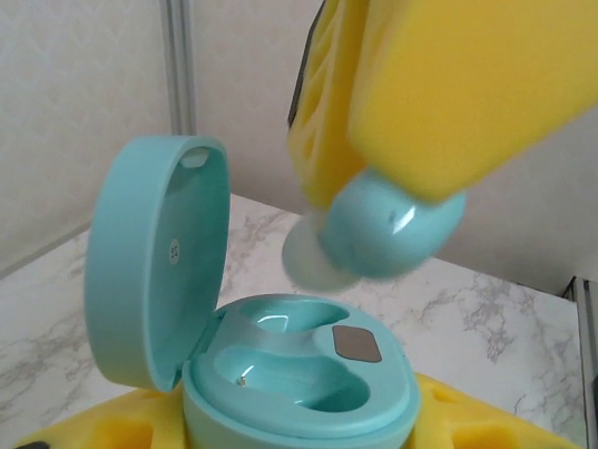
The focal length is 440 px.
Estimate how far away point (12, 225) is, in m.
0.60
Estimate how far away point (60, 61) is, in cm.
57.9
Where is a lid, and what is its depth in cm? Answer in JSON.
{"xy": [176, 279], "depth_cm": 8.4}
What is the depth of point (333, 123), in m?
0.07
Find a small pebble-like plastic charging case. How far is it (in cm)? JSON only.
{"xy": [304, 435], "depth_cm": 5.5}
